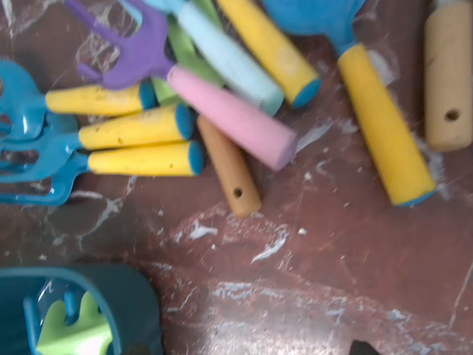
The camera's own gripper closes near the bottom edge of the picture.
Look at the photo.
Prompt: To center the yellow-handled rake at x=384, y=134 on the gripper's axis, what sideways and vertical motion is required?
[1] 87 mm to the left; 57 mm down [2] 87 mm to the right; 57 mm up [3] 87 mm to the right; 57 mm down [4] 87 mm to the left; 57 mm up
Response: [2] 87 mm to the right; 57 mm up

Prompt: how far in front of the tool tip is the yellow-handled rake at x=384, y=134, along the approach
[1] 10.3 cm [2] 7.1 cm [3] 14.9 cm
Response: [1] 10.3 cm

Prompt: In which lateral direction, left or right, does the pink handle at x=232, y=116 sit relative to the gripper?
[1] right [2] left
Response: [2] left

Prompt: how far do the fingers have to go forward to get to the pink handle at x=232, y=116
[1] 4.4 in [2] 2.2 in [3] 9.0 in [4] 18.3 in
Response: [1] 4.4 in

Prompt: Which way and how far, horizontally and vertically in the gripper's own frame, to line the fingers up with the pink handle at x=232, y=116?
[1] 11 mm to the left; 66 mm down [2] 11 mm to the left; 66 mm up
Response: [2] 11 mm to the left; 66 mm up

